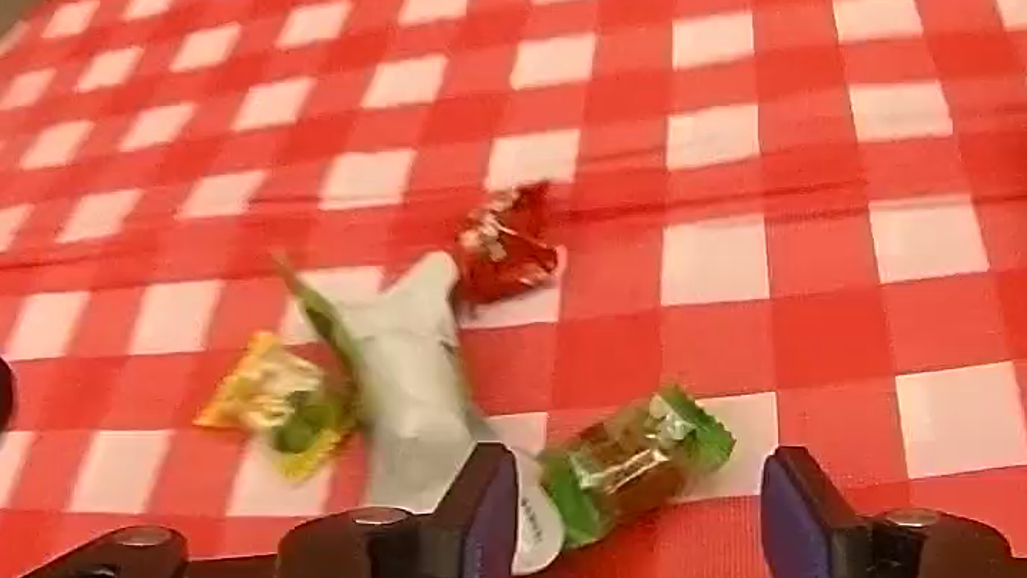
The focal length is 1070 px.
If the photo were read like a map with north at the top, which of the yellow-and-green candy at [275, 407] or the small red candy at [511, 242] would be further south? the yellow-and-green candy
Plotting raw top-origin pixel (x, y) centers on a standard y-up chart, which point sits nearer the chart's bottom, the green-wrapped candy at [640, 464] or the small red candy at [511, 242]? the small red candy
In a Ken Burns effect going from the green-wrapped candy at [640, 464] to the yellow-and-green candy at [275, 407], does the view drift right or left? left
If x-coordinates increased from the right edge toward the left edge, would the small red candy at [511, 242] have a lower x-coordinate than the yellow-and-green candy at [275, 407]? yes
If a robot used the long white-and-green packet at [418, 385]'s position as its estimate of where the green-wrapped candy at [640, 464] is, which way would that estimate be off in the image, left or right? left
